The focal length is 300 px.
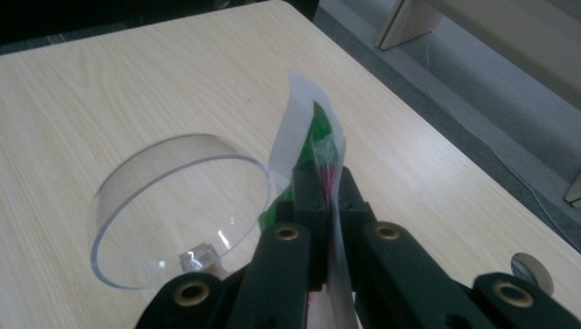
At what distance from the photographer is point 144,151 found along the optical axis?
0.11m

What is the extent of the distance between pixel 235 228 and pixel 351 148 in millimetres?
237

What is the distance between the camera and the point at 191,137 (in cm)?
11.8

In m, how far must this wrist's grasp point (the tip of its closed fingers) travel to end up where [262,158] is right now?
0.22

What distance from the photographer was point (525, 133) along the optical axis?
59.71 inches

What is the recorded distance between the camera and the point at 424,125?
0.42 meters

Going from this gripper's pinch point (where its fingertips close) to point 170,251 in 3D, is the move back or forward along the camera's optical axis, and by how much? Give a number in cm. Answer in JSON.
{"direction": "forward", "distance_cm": 4.2}

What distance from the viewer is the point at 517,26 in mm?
1175

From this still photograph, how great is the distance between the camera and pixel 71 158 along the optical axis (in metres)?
0.28

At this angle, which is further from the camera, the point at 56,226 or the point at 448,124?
the point at 448,124

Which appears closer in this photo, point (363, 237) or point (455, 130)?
point (363, 237)

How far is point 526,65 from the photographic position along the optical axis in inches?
47.89

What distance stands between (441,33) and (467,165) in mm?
1865

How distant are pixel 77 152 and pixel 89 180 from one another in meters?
0.04

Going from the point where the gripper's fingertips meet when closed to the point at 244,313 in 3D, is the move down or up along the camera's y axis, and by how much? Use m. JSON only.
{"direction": "down", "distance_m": 0.018}

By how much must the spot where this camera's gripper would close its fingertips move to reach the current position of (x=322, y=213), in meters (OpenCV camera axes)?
(0.000, 0.006, -0.033)

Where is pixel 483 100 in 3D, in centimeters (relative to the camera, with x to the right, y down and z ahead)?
(103.8, -34.3, 159.1)

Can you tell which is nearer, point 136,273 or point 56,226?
point 136,273

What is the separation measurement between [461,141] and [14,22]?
154.5cm

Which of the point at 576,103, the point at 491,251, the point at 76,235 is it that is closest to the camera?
the point at 76,235

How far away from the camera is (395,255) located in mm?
61

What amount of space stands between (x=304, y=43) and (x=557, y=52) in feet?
4.01

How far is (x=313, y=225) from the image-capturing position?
7.9 cm

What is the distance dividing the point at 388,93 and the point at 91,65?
15.47 inches

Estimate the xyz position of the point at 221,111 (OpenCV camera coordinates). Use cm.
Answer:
(-8.2, -6.3, 35.5)

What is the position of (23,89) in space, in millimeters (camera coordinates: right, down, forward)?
(-282, -79, 314)

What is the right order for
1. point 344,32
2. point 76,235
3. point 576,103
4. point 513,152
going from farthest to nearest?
point 344,32 → point 513,152 → point 576,103 → point 76,235
